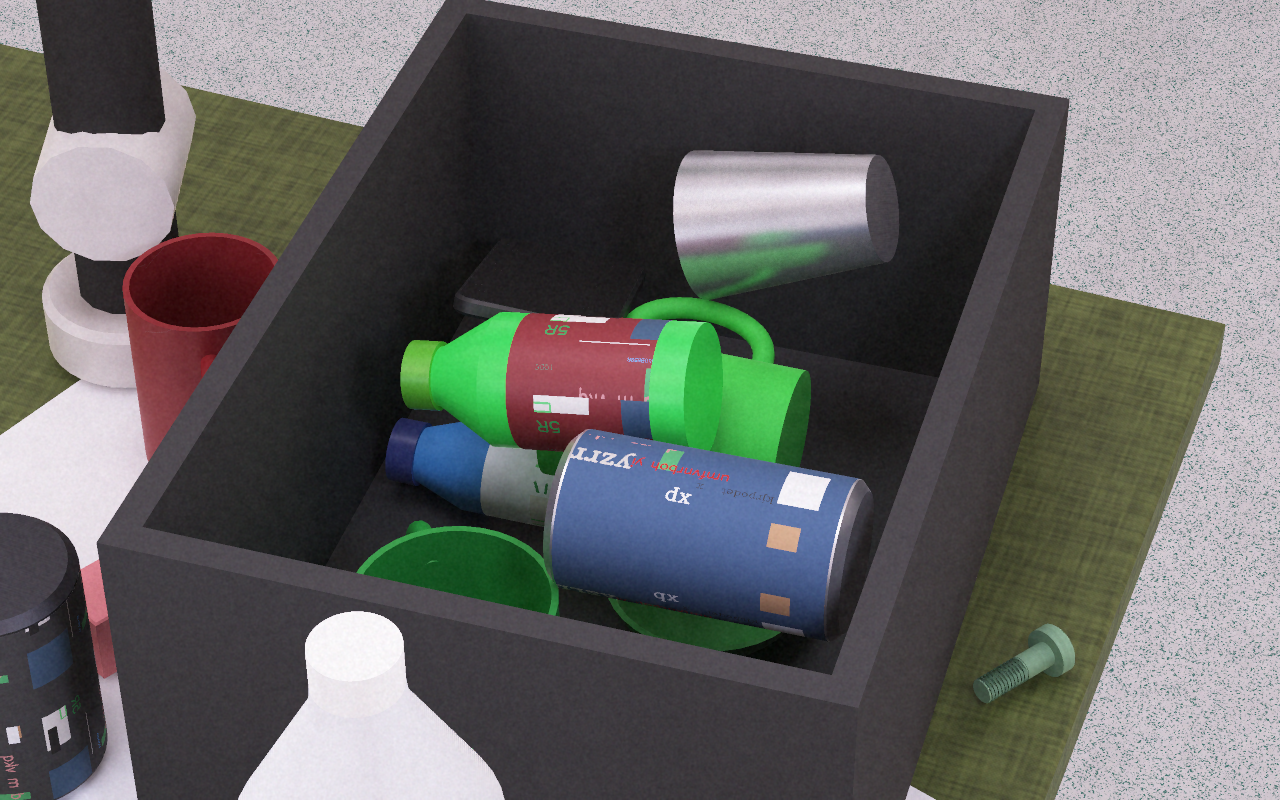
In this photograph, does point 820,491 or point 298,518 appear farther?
point 298,518

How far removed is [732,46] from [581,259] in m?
0.126

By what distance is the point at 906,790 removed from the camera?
51.07 inches

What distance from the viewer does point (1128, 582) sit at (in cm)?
140.9

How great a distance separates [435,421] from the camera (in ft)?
4.864

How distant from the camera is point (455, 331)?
153.4 centimetres

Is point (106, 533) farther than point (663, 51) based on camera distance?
No

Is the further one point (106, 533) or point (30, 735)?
point (30, 735)

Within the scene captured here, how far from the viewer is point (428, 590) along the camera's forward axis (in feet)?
3.784

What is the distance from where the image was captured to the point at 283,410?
4.300 ft

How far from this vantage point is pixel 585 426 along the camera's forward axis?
1281 mm

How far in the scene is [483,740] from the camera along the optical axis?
1180mm

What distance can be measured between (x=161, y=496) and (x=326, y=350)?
6.84 inches

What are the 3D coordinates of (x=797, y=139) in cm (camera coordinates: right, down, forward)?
(7.4, -12.2, 144.1)

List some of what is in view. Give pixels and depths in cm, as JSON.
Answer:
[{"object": "bolt", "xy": [1029, 663], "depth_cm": 134.0}, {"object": "phone", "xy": [548, 283], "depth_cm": 140.0}]

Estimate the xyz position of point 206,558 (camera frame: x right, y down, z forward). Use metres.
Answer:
(-0.165, 0.060, 1.167)

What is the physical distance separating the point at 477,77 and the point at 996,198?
256 millimetres

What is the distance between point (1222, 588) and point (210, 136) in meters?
0.965
